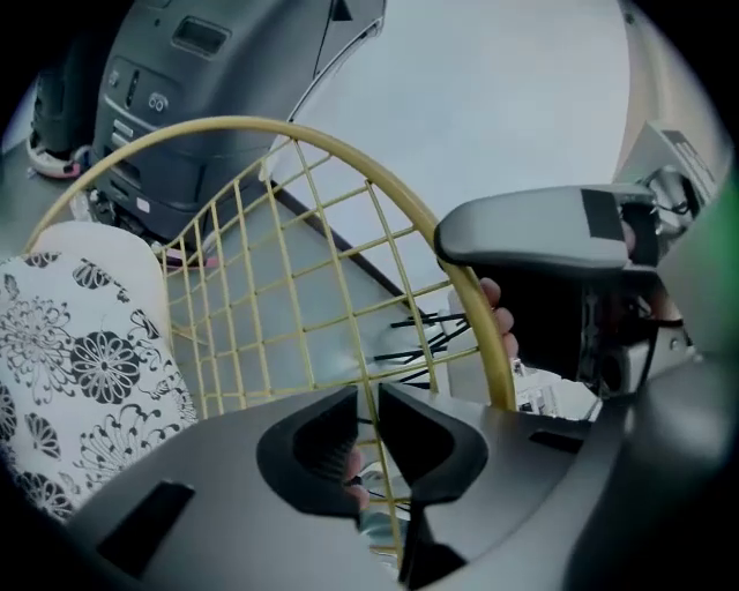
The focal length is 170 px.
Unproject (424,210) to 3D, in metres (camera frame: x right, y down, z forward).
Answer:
(0.028, -0.045, 0.085)

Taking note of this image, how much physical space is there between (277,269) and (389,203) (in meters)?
0.81

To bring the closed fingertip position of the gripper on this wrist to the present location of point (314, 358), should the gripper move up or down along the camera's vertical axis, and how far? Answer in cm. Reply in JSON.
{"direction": "down", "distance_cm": 28.7}

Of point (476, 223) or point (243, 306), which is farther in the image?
point (243, 306)

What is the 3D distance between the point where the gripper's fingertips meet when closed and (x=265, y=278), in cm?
87.8

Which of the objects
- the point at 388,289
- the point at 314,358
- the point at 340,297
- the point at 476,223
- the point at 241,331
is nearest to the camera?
the point at 476,223

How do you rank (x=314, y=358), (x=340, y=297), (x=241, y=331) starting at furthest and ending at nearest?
1. (x=340, y=297)
2. (x=314, y=358)
3. (x=241, y=331)

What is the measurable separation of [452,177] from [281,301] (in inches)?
48.01

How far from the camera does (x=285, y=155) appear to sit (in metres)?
0.81

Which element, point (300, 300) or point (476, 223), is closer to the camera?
point (476, 223)

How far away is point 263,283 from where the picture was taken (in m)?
0.78

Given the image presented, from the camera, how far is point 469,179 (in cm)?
89.0

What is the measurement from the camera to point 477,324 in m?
0.07

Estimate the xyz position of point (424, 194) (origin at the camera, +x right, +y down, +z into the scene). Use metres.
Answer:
(0.344, -0.654, 1.011)

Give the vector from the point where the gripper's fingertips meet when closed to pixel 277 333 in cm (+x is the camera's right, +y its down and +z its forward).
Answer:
(-43.3, 11.9, 62.0)

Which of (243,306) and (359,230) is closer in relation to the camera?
(243,306)

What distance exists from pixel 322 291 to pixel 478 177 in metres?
1.23

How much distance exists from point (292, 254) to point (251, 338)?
57.2 cm

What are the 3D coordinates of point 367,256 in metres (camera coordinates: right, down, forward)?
(-0.029, -0.332, 1.478)

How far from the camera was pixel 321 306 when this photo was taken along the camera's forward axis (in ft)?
3.30

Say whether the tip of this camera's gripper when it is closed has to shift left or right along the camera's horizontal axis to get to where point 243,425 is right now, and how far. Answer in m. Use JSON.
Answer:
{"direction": "left", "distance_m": 0.057}

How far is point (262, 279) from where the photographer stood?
77.8 cm

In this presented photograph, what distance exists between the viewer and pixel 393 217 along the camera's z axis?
116.2 centimetres

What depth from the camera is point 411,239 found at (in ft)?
4.21

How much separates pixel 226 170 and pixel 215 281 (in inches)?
17.60

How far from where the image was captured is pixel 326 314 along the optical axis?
3.313ft

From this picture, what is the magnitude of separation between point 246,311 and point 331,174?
0.91 m
